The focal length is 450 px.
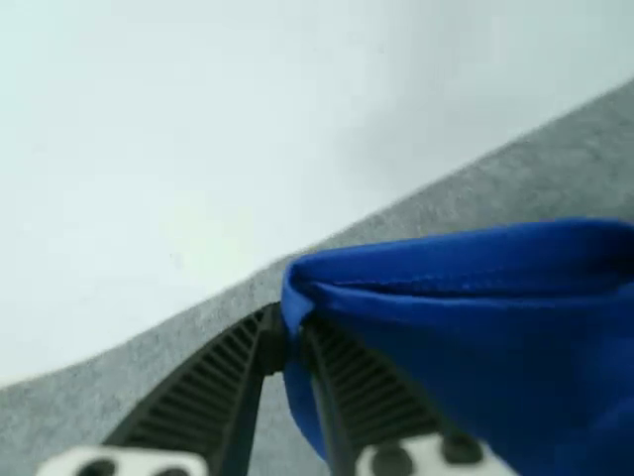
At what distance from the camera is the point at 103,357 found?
0.424 metres

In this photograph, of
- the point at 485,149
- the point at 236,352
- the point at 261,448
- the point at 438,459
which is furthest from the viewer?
the point at 485,149

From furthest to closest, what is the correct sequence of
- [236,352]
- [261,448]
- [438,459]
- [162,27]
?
[261,448], [162,27], [236,352], [438,459]

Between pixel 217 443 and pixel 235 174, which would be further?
pixel 235 174

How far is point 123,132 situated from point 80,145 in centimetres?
2.8

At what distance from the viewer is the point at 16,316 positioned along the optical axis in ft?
1.270

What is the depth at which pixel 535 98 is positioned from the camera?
0.321 metres

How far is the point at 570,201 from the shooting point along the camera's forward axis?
285 mm

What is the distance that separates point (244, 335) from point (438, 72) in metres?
0.243

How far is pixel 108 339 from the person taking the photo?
42.0 cm

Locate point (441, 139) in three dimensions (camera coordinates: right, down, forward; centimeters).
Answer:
(9.3, -7.3, 33.1)

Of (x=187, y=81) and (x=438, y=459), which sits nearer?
(x=438, y=459)

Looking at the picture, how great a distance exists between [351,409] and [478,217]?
0.818ft

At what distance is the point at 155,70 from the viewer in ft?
0.835

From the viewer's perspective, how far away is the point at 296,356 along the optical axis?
12.8 centimetres

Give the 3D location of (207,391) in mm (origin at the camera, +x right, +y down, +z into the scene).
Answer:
(-23, 32, 94)

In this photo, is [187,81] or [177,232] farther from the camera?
[177,232]

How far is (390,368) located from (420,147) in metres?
0.257

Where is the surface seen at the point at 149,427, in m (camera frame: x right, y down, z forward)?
(-0.031, 0.035, 0.083)

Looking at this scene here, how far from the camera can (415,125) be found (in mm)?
318

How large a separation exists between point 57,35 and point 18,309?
253 mm

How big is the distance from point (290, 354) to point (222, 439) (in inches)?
1.85

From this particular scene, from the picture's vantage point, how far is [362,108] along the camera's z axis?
300 mm
